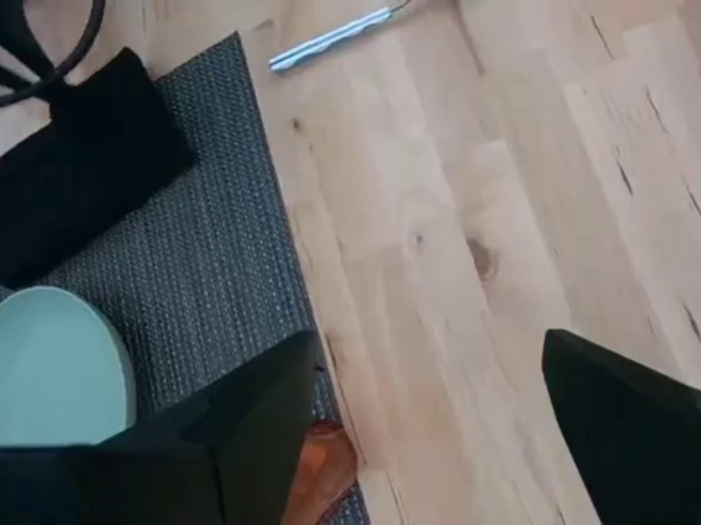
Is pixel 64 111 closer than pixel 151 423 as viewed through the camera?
No

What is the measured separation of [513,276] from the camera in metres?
0.291

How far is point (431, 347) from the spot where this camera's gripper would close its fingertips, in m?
0.204

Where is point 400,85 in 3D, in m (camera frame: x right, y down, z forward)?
(0.037, -0.127, 0.337)

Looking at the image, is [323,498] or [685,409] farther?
[323,498]

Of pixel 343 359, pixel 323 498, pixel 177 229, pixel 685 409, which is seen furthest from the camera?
pixel 177 229

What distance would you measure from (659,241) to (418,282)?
0.478 feet

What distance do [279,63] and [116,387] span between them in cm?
28.9

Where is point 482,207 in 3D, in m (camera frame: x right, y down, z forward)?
(0.086, -0.036, 0.304)

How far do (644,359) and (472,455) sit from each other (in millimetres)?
117

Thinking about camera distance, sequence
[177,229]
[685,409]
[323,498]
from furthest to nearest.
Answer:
[177,229]
[323,498]
[685,409]

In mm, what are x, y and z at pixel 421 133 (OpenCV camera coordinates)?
(50, -90, 326)

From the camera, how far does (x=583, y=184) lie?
0.281 m

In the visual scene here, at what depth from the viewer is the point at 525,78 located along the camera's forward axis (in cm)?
30.2

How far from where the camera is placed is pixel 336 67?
36.0 cm

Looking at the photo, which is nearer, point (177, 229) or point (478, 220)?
point (478, 220)

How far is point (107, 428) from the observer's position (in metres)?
0.392

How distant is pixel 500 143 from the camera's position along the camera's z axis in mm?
304

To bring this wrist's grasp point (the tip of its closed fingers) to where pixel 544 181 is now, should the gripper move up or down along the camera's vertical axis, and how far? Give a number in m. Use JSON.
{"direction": "up", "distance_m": 0.070}

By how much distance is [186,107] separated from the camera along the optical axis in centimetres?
41.4

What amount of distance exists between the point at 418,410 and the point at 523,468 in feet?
0.236

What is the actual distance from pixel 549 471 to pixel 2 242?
50.5cm

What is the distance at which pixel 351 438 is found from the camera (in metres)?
0.321

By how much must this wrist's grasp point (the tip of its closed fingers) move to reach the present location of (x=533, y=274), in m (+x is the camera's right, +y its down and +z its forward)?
(0.096, -0.012, 0.178)

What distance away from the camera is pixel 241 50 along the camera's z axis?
398mm

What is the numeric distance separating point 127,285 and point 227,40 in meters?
0.224

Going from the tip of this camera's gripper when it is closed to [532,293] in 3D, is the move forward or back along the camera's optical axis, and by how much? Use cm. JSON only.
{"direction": "forward", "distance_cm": 17.7}
